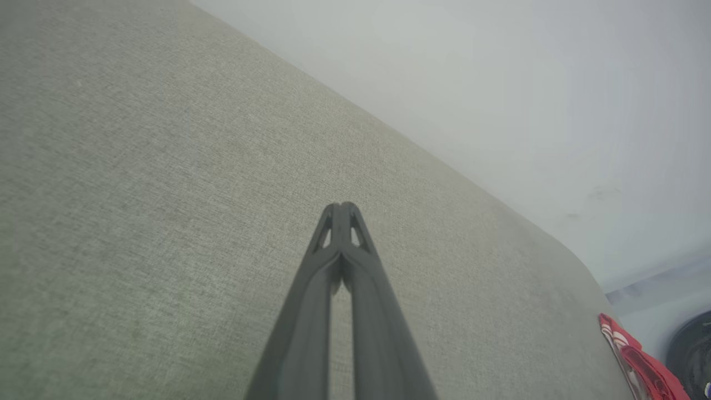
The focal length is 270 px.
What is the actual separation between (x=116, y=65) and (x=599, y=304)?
745 millimetres

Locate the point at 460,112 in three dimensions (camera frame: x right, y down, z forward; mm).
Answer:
(238, -176, 608)

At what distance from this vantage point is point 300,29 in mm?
531

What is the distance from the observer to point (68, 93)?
173 millimetres

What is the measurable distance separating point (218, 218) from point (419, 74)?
0.518m

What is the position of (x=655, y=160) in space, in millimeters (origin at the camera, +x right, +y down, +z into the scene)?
(740, -74, 631)

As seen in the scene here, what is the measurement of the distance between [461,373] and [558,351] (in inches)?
6.79

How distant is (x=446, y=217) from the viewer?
339mm

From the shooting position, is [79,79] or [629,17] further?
[629,17]

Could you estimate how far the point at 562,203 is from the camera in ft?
2.441

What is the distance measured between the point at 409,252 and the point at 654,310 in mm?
1172

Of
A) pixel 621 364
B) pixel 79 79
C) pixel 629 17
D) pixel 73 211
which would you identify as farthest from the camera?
pixel 629 17

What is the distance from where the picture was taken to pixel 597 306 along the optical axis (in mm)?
457

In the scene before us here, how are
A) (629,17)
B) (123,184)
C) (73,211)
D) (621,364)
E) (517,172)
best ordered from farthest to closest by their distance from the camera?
(517,172) > (629,17) > (621,364) > (123,184) > (73,211)

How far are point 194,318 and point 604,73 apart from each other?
0.764 m

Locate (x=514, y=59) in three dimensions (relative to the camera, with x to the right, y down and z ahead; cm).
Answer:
(31.4, -26.0, 52.7)

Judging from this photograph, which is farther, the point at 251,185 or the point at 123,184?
the point at 251,185

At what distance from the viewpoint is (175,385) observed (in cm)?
12.5

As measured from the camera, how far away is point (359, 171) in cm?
29.6

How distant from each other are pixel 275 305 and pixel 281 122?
182 millimetres

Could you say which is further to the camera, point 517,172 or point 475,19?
point 517,172

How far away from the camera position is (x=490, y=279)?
30.6 cm

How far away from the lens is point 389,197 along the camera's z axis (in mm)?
296
